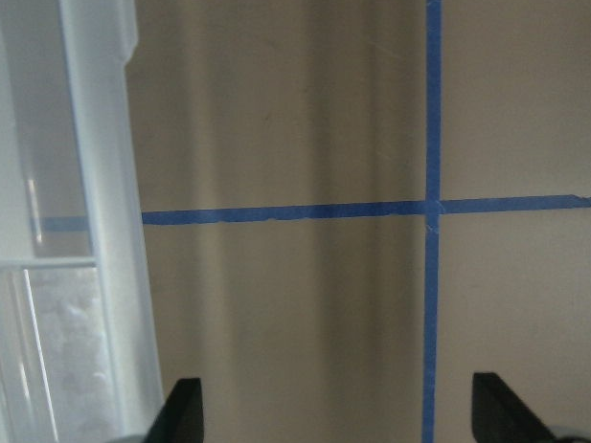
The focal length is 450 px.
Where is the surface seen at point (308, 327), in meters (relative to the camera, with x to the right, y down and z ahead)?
(0.010, 0.079, 0.332)

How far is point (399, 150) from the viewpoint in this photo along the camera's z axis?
30.6cm

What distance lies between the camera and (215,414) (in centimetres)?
34.5

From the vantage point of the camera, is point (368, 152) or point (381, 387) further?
point (381, 387)

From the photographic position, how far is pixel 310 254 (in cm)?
32.0

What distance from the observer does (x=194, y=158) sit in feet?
1.005

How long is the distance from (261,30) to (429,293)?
217 millimetres

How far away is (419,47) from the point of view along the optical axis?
293 millimetres

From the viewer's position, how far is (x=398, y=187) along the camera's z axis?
0.311m

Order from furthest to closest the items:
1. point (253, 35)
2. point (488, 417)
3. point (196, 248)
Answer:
1. point (196, 248)
2. point (253, 35)
3. point (488, 417)

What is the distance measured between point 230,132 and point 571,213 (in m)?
0.248

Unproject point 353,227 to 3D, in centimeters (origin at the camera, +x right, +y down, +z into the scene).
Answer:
(4.2, 0.4, 31.7)

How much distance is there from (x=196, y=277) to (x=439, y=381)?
201 mm

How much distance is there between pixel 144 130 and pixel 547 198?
0.285 meters

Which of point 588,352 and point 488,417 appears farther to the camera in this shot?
point 588,352

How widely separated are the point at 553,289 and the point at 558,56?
16.4cm

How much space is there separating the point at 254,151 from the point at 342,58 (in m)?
0.085

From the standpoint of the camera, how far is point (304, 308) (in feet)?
1.077

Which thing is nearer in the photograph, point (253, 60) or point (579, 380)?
point (253, 60)

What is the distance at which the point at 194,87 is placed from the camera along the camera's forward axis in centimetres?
29.7

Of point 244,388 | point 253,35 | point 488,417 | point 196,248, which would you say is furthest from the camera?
point 244,388

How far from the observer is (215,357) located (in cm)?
33.5

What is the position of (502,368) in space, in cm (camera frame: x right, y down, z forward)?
(15.9, 11.3, 33.9)
